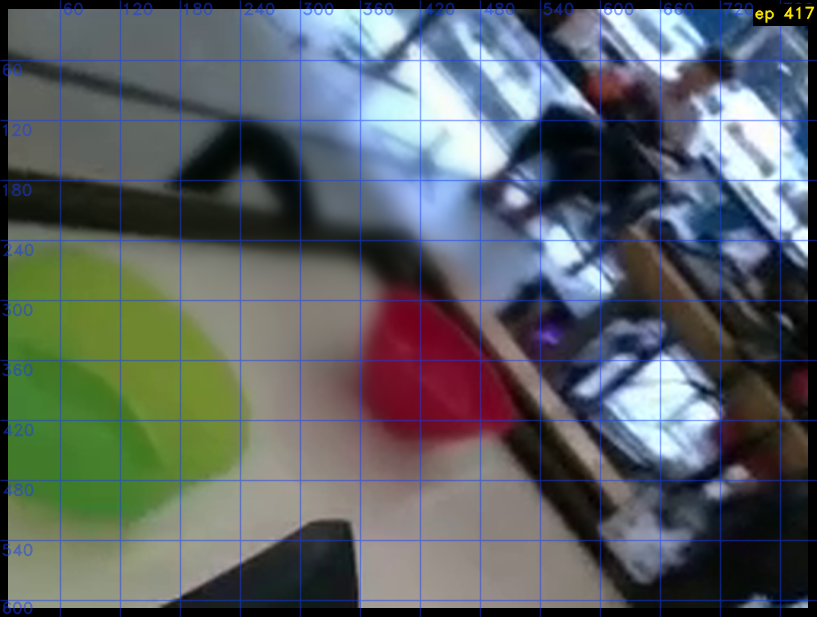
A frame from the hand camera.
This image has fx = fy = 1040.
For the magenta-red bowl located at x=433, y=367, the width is 9.8 centimetres.
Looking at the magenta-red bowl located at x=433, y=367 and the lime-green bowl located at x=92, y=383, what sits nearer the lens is the lime-green bowl.
